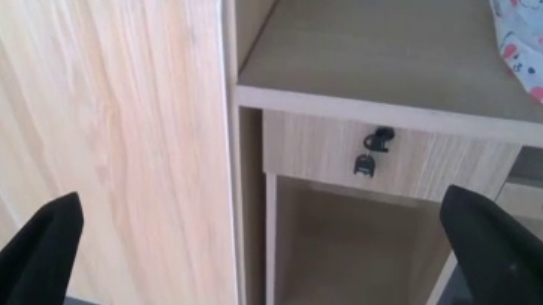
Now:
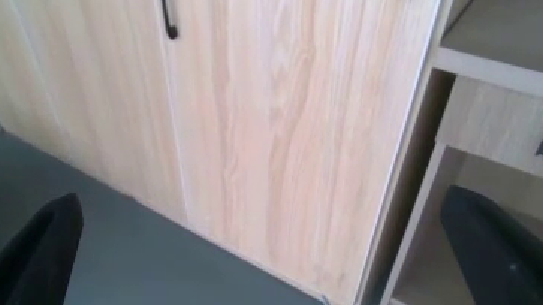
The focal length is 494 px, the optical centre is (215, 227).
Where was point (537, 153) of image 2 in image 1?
[355, 170]
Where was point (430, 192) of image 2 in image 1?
[276, 218]
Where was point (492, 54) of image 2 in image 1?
[288, 85]
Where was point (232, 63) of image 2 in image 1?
[41, 128]
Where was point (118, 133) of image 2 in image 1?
out of view
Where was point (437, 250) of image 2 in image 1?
[308, 258]
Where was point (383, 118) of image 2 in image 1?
[207, 160]
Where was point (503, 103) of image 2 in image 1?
[312, 129]
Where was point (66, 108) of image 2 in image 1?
out of view
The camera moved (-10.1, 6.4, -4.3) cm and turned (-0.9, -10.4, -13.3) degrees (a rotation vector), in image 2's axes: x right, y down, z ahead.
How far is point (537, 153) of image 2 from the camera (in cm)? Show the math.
Same point in image 1: (355, 170)
Lens distortion: small
With the camera's turn undone = (355, 170) rotated by (0.9, 10.4, 13.3) degrees = (469, 205)
Parallax in x = 469 − 537 = -68 px
Pixels from centre = 469 − 215 = 254 px
Depth = (focal length × move right − pixels from centre × move ahead) ÷ parallax = (494 × (-10.1) − 254 × (-4.3)) ÷ (-68) = (-4989.4 − (-1092.2)) ÷ (-68) = -3897.2 ÷ (-68) = 57.3 cm
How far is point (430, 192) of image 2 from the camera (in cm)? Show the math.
Same point in image 1: (276, 218)
Lens distortion: small
With the camera's turn undone = (276, 218) rotated by (0.9, 10.4, 13.3) degrees = (371, 235)
Parallax in x = 371 − 430 = -59 px
Pixels from centre = 371 − 215 = 156 px
Depth = (focal length × move right − pixels from centre × move ahead) ÷ parallax = (494 × (-10.1) − 156 × (-4.3)) ÷ (-59) = (-4989.4 − (-670.8)) ÷ (-59) = -4318.6 ÷ (-59) = 73.2 cm
